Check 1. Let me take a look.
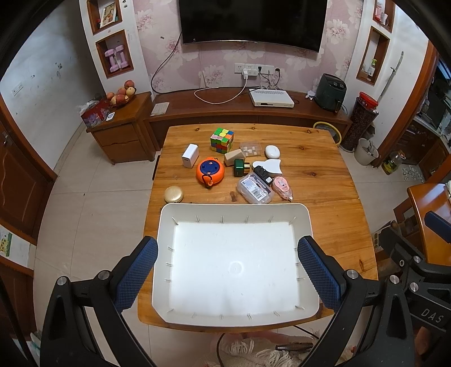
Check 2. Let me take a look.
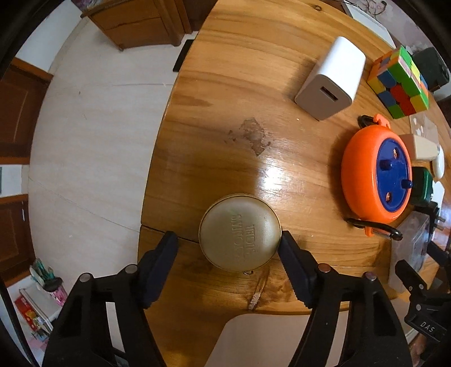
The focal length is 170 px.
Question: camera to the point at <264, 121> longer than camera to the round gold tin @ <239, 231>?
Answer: yes

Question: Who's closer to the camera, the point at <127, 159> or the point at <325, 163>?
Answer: The closer one is the point at <325, 163>.

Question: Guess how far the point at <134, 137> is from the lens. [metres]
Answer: Estimated at 0.80 metres.

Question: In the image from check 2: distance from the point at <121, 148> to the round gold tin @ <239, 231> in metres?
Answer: Straight line: 0.94 metres.

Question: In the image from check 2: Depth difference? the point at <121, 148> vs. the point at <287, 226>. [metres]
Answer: Looks like 0.66 metres.

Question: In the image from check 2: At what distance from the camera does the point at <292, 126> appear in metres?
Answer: Close to 0.15 metres.

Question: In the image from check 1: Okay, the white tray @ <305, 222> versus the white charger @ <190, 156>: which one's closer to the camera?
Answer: The white tray, it seems.

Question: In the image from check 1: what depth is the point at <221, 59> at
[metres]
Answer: 1.12 metres from the camera.

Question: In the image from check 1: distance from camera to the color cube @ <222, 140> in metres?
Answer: Roughly 0.53 metres.

